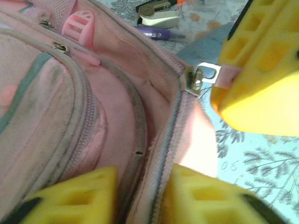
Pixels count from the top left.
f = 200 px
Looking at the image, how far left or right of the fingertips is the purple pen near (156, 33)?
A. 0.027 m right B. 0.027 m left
A
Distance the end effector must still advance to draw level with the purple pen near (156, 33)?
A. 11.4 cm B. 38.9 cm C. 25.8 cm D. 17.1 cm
C
